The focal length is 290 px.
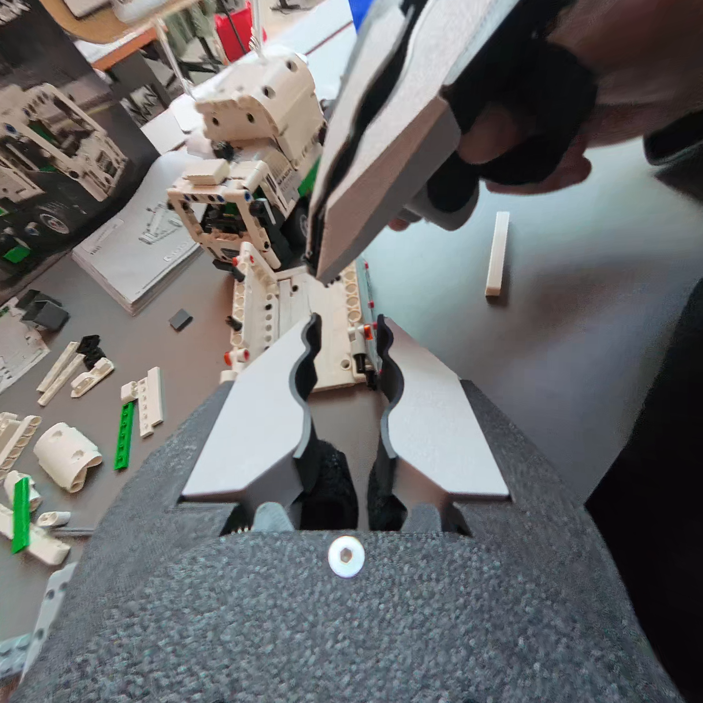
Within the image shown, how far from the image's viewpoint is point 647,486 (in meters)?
0.122

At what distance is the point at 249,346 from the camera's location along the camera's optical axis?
0.161 m

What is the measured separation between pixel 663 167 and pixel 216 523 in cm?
31.4

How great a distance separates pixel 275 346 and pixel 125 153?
0.423 m

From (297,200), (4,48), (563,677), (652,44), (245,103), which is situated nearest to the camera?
(563,677)

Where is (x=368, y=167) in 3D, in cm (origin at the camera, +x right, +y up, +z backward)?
(0.5, 5.8, -9.2)

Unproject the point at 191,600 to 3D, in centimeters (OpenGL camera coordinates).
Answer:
(-2.4, -3.8, -4.5)

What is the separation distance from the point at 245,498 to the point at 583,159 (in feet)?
0.651

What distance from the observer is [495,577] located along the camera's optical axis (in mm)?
47

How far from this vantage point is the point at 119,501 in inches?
2.41

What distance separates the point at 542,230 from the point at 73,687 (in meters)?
0.261

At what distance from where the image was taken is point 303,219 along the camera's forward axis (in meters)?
0.240

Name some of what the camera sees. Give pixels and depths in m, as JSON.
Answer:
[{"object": "booklet", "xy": [140, 251], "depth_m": 0.310}, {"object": "grey table", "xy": [570, 361], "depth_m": 0.155}, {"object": "white bar", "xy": [497, 253], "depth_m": 0.191}, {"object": "flat white panel", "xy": [323, 304], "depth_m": 0.198}, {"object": "box", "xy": [49, 152], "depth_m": 0.314}]

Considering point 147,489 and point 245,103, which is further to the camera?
point 245,103

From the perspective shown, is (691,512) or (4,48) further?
(4,48)

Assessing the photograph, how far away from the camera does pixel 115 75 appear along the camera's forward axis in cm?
126.2

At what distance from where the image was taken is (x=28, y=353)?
28.2 cm

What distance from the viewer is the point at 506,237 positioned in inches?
7.72
